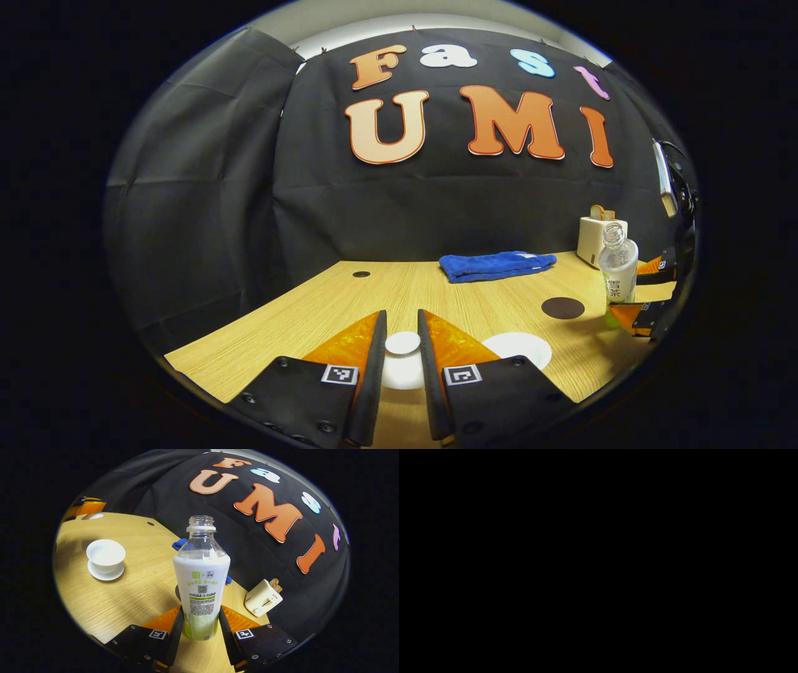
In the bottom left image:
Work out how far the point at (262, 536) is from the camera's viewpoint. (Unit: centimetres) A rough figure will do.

Around 30 cm

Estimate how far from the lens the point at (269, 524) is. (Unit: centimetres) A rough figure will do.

Around 27 cm

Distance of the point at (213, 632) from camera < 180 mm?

Yes

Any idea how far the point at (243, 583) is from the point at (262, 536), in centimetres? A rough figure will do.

Around 24 cm

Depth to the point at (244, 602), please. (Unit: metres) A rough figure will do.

Around 0.29 m

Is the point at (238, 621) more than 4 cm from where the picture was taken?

Yes

